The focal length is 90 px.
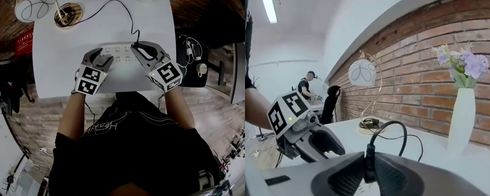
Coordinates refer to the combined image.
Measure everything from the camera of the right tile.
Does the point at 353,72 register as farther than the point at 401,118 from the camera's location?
No

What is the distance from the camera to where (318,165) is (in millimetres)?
54

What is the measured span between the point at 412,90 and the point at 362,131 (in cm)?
34.9

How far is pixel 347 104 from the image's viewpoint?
4.164ft

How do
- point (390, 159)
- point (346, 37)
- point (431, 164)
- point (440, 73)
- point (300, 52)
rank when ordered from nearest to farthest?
1. point (390, 159)
2. point (431, 164)
3. point (440, 73)
4. point (346, 37)
5. point (300, 52)

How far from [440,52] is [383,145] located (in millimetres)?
365

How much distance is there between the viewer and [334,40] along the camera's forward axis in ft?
4.44

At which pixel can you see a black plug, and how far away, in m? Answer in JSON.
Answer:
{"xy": [368, 166], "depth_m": 0.091}

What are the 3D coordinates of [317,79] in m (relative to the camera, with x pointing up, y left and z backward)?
(0.608, 1.556, -2.483)

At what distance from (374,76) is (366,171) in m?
0.35

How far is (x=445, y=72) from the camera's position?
302mm

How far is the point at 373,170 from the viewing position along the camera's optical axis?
88mm

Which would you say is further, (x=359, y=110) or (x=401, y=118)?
(x=359, y=110)

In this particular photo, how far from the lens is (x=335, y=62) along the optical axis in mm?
1216

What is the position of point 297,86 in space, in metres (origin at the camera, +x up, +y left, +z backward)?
(0.411, 2.103, -2.181)

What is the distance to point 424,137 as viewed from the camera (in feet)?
1.03

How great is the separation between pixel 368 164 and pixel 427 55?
511mm

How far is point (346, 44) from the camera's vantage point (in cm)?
87.0

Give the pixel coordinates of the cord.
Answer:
(405, 135)
